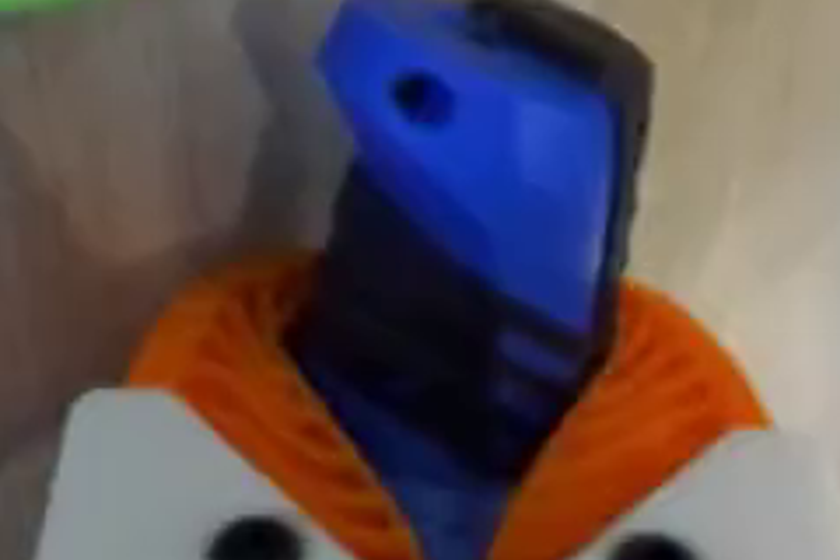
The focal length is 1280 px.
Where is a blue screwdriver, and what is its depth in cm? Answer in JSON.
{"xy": [474, 232], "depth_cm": 17.0}
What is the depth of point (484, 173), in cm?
16.8
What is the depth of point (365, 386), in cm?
17.9
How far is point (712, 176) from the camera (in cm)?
27.0
